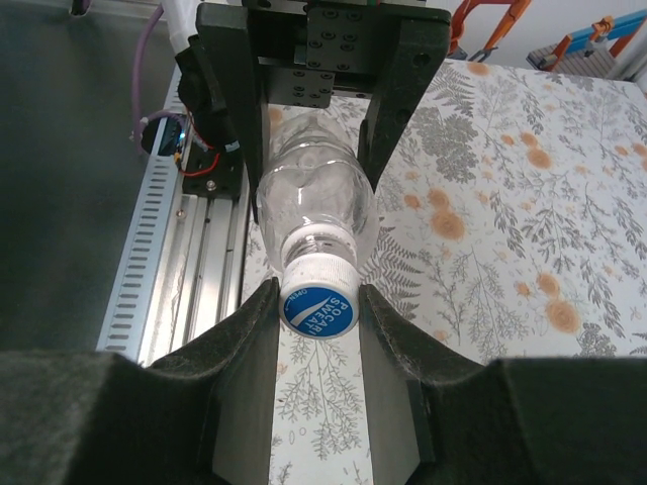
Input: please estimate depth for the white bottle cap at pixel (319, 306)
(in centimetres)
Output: It's about 14 centimetres away.
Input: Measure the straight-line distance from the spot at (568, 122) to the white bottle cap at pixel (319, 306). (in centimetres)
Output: Just about 71 centimetres.
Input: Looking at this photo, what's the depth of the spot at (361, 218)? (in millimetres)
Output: Somewhere near 184 millimetres.
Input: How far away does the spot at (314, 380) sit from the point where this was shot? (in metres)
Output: The spot at (314, 380) sits about 0.40 metres away.
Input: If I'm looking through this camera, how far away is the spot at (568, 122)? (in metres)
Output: Its depth is about 0.67 metres.
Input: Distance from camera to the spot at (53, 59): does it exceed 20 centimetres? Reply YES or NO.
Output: YES.
